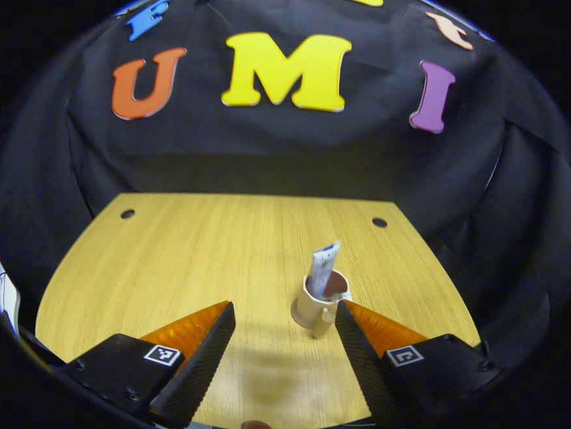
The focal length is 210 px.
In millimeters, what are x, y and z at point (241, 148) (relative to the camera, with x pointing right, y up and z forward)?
(-102, 173, 451)

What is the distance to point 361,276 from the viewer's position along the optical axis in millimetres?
372

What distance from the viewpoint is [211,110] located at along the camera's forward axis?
0.381 meters

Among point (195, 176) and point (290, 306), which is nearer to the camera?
point (290, 306)

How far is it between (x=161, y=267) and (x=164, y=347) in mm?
354

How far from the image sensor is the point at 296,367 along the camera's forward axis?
200 mm

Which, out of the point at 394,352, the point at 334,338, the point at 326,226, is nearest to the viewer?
the point at 394,352

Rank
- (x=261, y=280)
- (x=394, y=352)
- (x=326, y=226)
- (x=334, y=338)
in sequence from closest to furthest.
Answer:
1. (x=394, y=352)
2. (x=334, y=338)
3. (x=261, y=280)
4. (x=326, y=226)

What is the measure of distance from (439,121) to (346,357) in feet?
1.844

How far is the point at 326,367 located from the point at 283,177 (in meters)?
0.451

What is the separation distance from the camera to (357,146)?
0.433m

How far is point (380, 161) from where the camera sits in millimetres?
452

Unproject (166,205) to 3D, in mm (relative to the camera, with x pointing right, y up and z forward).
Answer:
(-341, 33, 528)

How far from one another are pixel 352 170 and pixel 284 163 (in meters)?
0.163

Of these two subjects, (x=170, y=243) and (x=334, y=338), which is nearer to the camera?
(x=334, y=338)

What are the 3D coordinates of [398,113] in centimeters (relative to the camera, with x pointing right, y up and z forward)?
(24.9, 25.9, 36.2)

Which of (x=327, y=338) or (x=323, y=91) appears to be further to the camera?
(x=323, y=91)

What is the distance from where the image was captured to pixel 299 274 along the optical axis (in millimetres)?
370

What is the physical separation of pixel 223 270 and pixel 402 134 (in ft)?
1.690

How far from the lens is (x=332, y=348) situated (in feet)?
0.752

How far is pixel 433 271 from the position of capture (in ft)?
1.273

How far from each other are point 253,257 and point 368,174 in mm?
351

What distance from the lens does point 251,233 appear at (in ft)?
1.517
